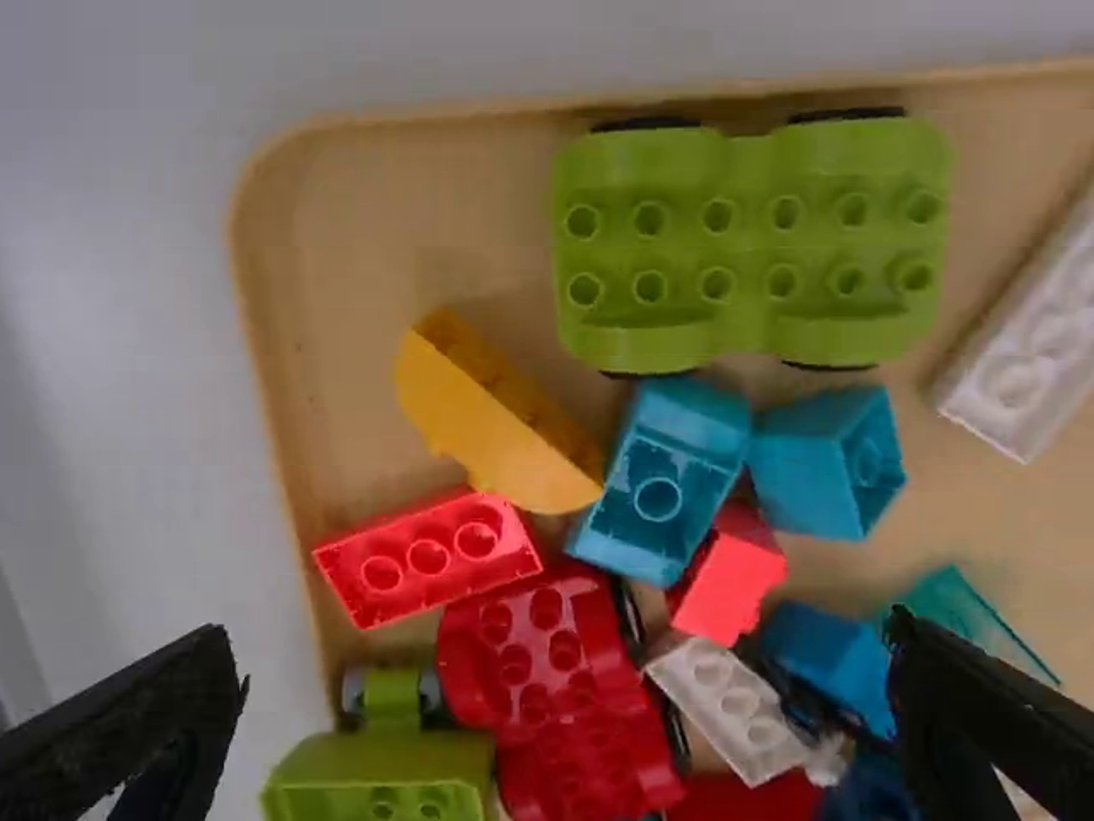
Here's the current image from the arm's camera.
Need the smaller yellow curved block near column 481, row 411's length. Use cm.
Approximately 6.2 centimeters.
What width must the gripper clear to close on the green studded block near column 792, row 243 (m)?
Approximately 0.052 meters.
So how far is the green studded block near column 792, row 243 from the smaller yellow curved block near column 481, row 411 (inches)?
Approximately 3.4 inches.
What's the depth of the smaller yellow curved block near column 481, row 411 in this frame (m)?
Approximately 0.168 meters.
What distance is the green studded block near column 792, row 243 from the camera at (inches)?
Approximately 6.4 inches.
